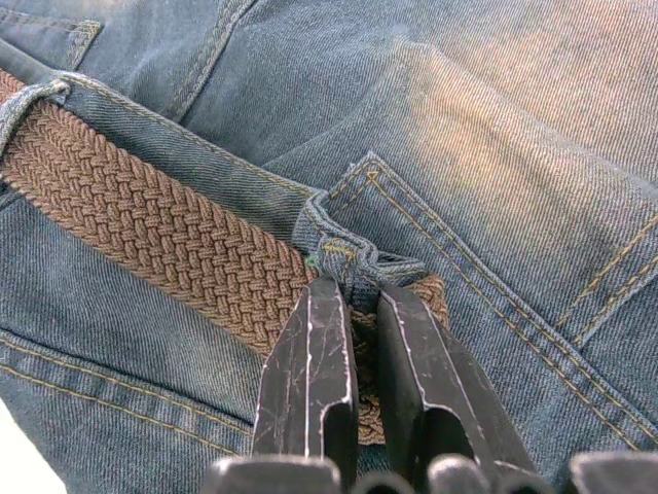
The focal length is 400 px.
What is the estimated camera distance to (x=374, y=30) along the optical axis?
163mm

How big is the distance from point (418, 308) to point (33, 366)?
0.131m

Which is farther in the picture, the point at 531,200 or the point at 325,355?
the point at 531,200

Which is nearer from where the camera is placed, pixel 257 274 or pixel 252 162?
pixel 257 274

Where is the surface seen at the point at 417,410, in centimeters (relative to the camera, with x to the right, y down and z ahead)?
(1.3, 2.4, 6.0)

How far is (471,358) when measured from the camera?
0.068m

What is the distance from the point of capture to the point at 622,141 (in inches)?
5.09

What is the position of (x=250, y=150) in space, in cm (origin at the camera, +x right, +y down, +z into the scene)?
(-3.1, -3.8, 15.5)

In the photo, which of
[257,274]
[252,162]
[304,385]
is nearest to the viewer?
[304,385]

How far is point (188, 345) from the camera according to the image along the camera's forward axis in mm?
129

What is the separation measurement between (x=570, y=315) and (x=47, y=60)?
0.260m

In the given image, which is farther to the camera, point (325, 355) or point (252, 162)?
point (252, 162)

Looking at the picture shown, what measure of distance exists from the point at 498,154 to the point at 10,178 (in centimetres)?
16.5

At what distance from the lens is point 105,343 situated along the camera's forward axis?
134 millimetres

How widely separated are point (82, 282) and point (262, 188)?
0.239ft

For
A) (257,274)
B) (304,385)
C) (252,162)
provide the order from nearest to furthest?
(304,385), (257,274), (252,162)

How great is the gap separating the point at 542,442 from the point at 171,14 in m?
0.224

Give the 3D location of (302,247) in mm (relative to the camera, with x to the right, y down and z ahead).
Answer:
(-8, -1, 114)

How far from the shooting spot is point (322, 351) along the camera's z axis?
66mm

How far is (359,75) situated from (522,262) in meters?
0.092

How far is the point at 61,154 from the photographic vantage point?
13.0 centimetres

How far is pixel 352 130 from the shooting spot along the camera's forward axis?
14.5 cm

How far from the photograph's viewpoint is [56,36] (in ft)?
0.694
